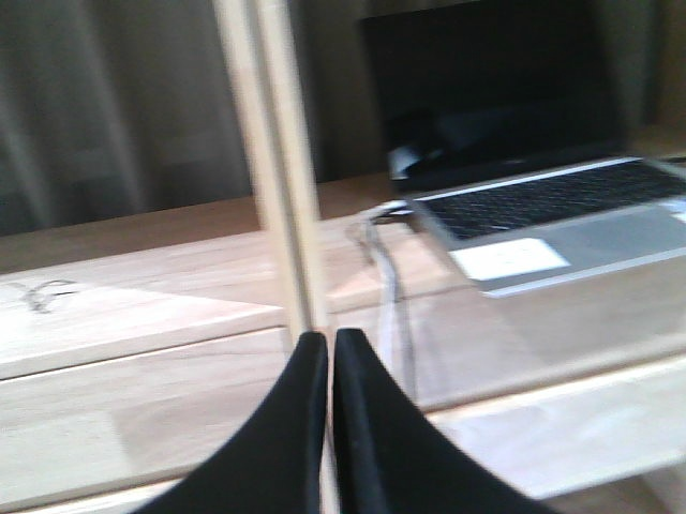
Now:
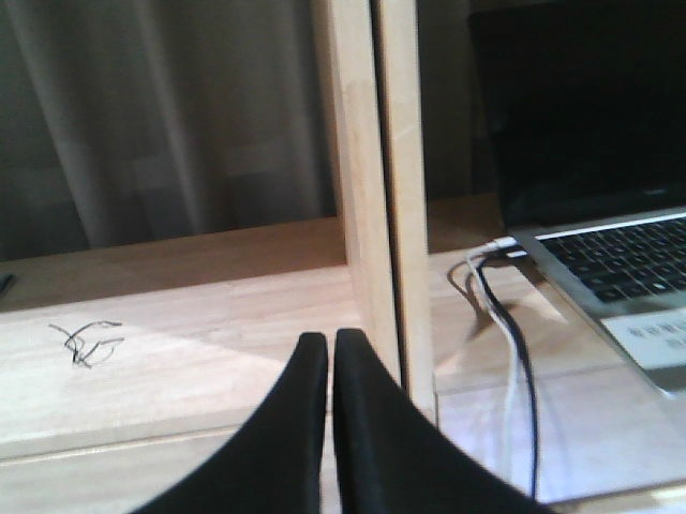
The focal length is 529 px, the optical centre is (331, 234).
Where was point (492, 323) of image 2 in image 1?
[377, 262]
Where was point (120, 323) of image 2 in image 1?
[73, 281]
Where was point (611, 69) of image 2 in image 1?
[475, 64]
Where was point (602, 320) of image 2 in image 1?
[453, 252]
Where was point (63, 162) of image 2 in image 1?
[14, 153]
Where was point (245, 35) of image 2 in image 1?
[176, 39]
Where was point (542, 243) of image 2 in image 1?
[418, 203]
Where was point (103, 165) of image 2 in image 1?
[50, 155]
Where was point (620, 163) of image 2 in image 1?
[485, 139]
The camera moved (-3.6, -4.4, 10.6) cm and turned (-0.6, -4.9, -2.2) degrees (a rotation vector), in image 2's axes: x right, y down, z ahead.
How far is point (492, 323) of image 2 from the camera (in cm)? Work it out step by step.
Match in image 1: (377, 262)
Lens distortion: small
Corrected for the turn = (377, 262) rotated by (0.6, 4.9, 2.2) degrees = (422, 259)
Shift in x = 422 − 492 = -70 px
Pixels from centre = 422 − 331 = 91 px
Depth = (focal length × move right − pixels from centre × move ahead) ÷ shift = (529 × (-3.6) − 91 × 10.6) ÷ (-70) = (-1904.4 − 964.6) ÷ (-70) = -2869 ÷ (-70) = 41.0 cm
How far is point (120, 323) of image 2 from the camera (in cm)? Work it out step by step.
Match in image 1: (73, 281)
Lens distortion: small
Corrected for the turn = (73, 281) rotated by (0.6, 4.9, 2.2) degrees = (126, 265)
Shift in y = 265 − 323 = -58 px
Pixels from centre = 265 − 234 = 31 px
Depth = (focal length × move down − pixels from centre × move ahead) ÷ shift = (529 × (-4.4) − 31 × 10.6) ÷ (-58) = (-2327.6 − 328.6) ÷ (-58) = -2656.2 ÷ (-58) = 45.8 cm
